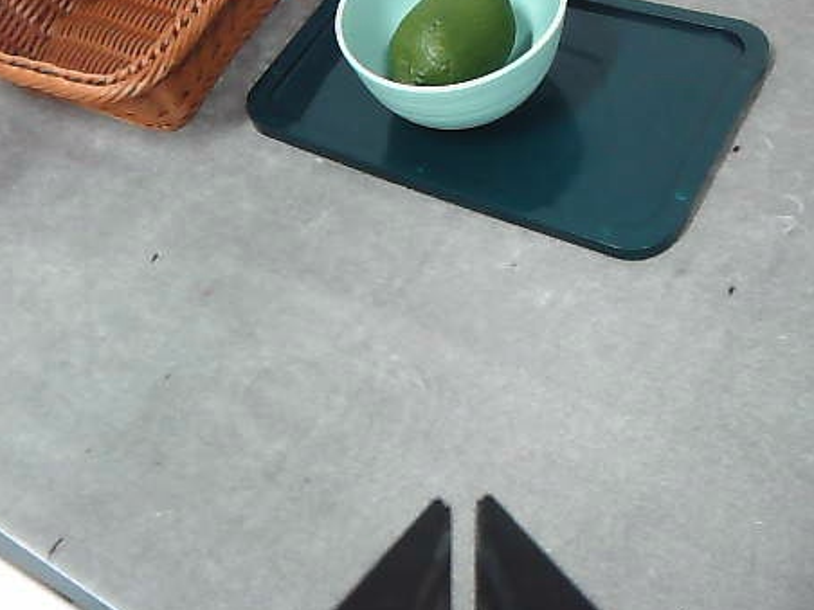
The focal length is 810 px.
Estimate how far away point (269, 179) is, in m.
0.460
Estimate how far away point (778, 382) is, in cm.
35.2
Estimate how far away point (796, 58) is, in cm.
43.9
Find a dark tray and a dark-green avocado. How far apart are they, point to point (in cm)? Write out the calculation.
Dark tray: at (602, 162), depth ≈ 42.1 cm
Dark-green avocado: at (454, 36), depth ≈ 41.0 cm
Offset across the image ≈ 9.8 cm
Depth offset = 42.1 - 41.0 = 1.1 cm
Straight-line distance = √(offset across the image² + depth offset²) = √(9.8² + 1.1²) = 9.9 cm
